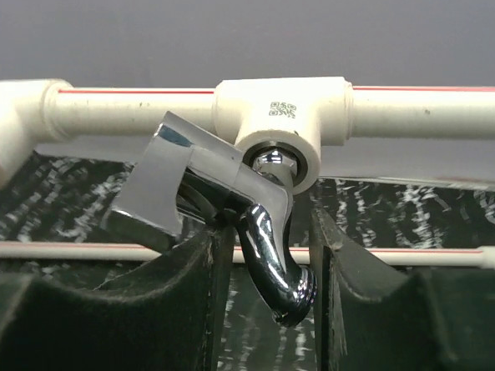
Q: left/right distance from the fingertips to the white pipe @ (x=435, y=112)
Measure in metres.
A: right by 0.074m
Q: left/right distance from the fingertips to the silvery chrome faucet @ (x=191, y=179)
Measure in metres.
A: left by 0.021m
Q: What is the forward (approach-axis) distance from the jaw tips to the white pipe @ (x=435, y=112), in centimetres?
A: 4.3cm
